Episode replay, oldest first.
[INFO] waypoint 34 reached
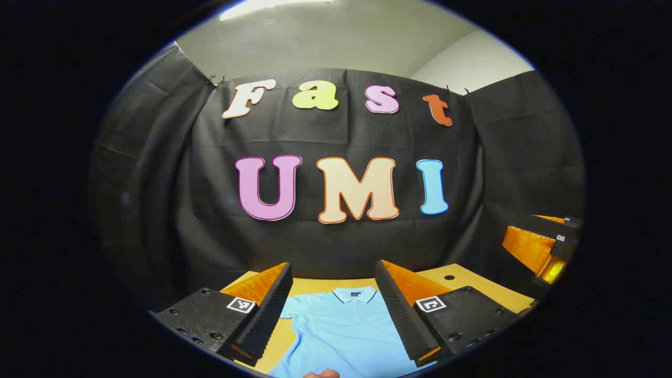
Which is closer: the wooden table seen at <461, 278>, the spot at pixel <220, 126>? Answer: wooden table seen at <461, 278>
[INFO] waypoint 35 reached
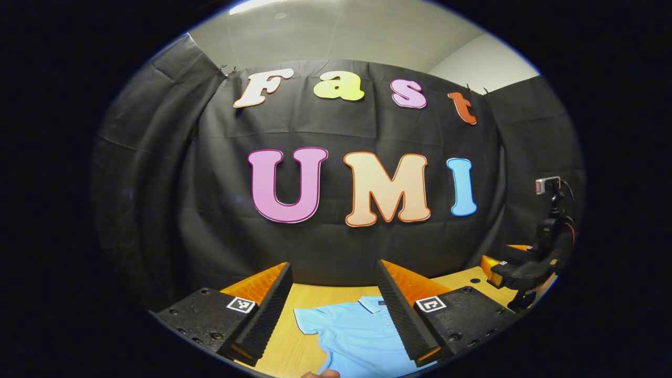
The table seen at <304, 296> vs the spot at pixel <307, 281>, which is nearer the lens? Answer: table seen at <304, 296>
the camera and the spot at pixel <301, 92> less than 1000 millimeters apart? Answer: yes
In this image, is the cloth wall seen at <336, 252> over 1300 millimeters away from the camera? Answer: no
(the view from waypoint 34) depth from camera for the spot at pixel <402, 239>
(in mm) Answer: 658
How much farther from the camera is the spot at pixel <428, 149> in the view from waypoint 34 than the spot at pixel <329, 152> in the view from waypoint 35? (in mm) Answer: 94
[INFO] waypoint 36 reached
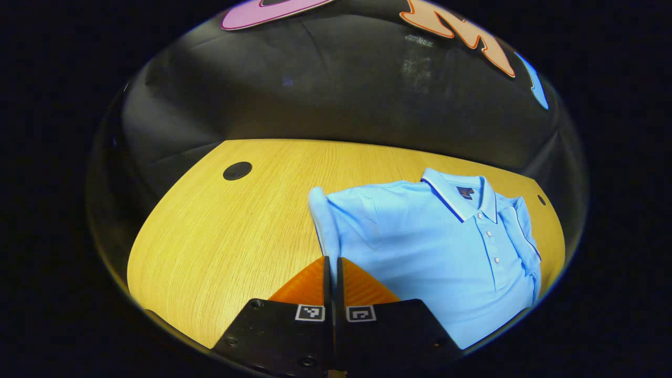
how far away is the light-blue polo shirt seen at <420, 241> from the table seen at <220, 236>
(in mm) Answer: 213
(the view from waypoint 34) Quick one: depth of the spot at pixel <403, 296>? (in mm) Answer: 78
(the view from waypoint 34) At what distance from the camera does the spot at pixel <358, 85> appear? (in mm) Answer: 765
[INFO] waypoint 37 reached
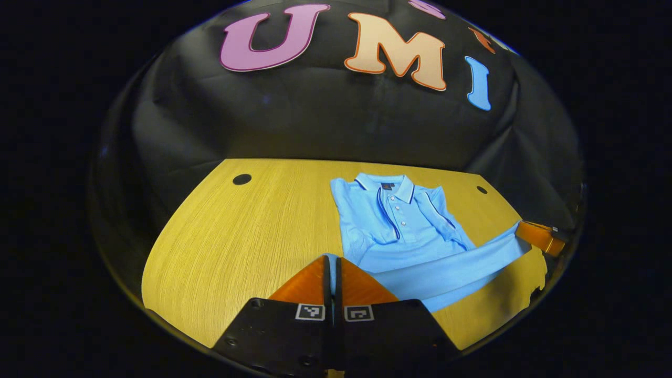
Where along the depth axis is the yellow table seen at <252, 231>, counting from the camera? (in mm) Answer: 260
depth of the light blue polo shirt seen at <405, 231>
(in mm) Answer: 290
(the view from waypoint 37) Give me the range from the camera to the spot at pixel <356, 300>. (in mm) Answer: 77
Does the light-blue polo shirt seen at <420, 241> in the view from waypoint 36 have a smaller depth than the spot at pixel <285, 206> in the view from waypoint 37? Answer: yes
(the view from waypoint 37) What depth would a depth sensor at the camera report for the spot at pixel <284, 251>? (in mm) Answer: 238
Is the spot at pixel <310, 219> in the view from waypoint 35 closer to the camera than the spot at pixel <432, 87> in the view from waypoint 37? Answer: no
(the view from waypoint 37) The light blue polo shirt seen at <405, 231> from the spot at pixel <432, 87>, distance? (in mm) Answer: 469
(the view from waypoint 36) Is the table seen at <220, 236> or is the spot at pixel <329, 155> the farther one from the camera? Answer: spot at pixel <329, 155>
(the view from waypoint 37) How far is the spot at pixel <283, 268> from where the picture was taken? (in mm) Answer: 213
